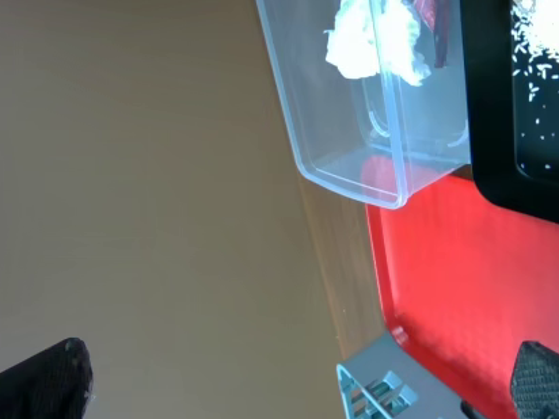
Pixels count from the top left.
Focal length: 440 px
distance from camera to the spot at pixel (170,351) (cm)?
72.7
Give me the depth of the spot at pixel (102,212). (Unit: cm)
63.8
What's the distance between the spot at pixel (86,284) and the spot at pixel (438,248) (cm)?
48.7
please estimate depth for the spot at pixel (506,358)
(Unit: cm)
45.3
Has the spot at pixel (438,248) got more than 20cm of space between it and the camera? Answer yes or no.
Yes.
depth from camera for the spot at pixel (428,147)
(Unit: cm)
39.5
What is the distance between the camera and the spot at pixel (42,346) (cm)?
63.7
